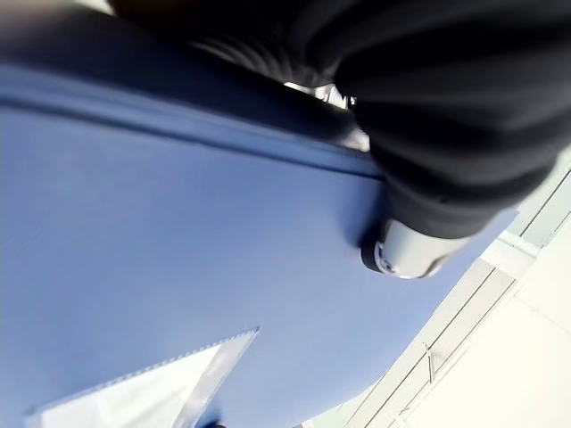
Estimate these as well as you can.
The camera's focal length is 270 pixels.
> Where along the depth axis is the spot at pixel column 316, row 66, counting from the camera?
The camera is 6.0 centimeters from the spot at pixel column 316, row 66.
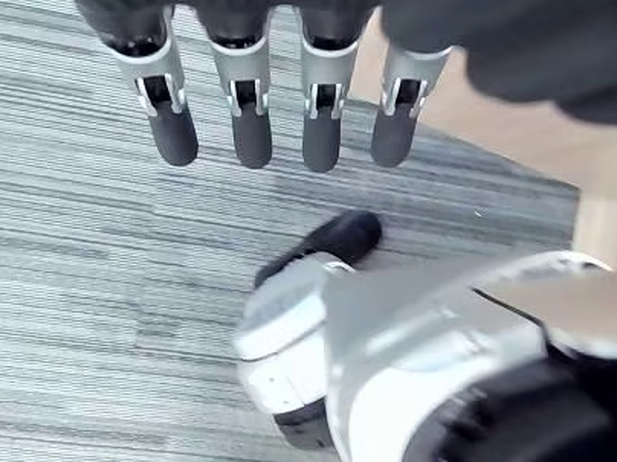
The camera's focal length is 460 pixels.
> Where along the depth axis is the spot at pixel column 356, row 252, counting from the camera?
The camera is 61.7 centimeters from the spot at pixel column 356, row 252.
